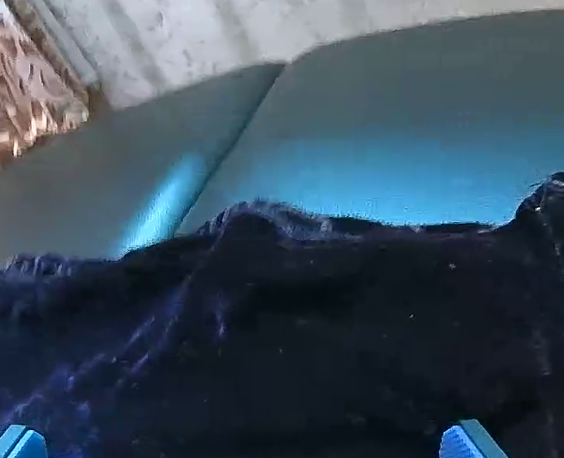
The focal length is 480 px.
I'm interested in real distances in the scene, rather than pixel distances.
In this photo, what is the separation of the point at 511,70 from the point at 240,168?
0.641 ft

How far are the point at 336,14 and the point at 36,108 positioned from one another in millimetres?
461

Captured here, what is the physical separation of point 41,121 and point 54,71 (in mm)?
90

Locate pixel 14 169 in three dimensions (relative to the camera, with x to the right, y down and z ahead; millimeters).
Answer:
(-389, -97, 610)

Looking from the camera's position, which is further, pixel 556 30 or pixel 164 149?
pixel 164 149

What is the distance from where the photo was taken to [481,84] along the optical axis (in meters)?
0.278

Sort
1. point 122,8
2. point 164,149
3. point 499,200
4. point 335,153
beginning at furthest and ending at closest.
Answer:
point 122,8 > point 164,149 > point 335,153 > point 499,200

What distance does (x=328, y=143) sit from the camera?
289 millimetres

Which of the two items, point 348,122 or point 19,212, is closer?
point 348,122

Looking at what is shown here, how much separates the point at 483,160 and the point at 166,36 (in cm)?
57.3

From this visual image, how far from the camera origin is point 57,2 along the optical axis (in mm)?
658

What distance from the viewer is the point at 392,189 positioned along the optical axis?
23.5 centimetres

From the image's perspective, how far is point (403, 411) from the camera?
5.22 inches

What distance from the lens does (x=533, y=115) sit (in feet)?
0.778

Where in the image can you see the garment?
(282, 363)

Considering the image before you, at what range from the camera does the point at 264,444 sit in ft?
0.447

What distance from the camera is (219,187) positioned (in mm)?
300

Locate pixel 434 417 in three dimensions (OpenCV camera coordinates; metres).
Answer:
(0.046, 0.055, 0.128)
